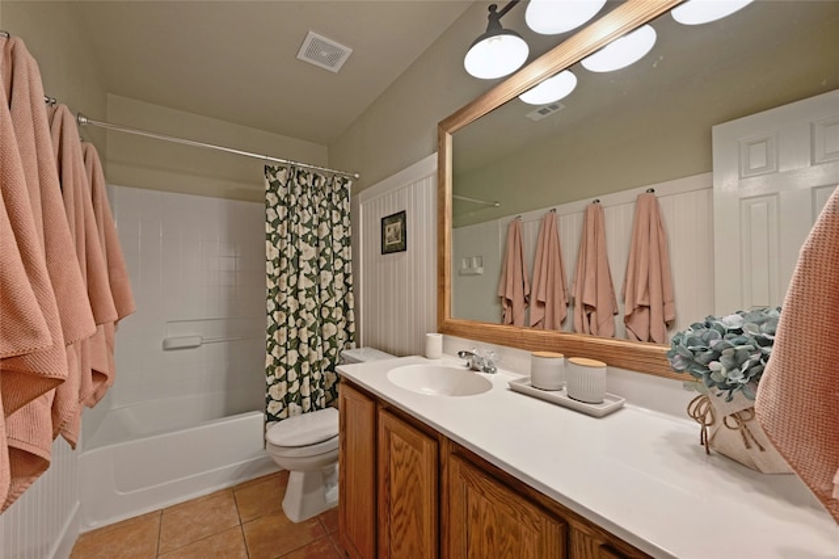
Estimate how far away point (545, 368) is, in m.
0.992
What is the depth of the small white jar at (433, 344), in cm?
150.3
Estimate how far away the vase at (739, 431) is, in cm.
58.9
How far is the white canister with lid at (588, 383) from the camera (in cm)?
88.4
